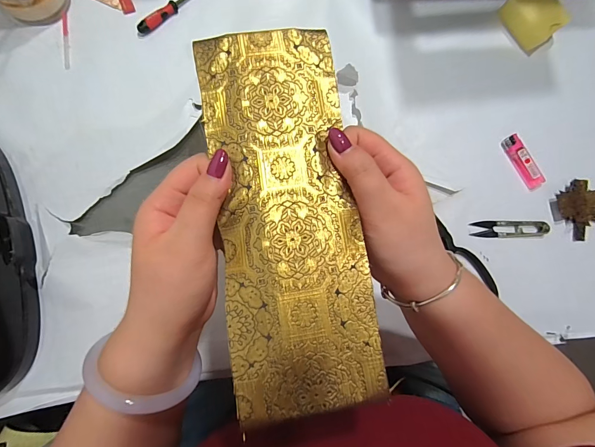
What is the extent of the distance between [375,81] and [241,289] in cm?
36.0

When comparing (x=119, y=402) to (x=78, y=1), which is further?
(x=78, y=1)

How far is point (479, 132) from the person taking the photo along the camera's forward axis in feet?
1.451

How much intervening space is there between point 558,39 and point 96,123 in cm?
64.7

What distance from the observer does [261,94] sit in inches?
8.54

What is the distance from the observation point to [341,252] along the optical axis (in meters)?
0.208

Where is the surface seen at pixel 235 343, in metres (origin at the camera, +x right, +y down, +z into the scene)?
(-0.038, 0.074, 0.197)

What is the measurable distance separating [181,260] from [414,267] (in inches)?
5.94

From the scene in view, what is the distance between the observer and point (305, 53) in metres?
0.224

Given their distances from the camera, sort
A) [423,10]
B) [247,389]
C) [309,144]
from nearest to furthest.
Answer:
[247,389] < [309,144] < [423,10]

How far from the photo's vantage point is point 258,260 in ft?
0.663

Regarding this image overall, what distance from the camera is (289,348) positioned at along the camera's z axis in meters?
0.197

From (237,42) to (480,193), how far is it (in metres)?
0.364

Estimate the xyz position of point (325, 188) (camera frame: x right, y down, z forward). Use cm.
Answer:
(1.9, -2.3, 21.3)

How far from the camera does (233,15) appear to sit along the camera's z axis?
43.5cm

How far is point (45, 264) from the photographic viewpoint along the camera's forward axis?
37.1 centimetres

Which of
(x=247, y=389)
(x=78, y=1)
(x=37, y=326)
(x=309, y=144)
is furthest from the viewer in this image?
(x=78, y=1)

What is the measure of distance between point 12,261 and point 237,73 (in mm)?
323

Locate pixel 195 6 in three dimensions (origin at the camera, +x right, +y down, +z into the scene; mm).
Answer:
(-136, -290, 431)

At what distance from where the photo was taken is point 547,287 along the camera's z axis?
423 millimetres

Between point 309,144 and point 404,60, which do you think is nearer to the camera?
point 309,144

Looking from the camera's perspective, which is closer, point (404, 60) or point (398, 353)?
point (398, 353)

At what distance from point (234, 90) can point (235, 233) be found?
96 mm
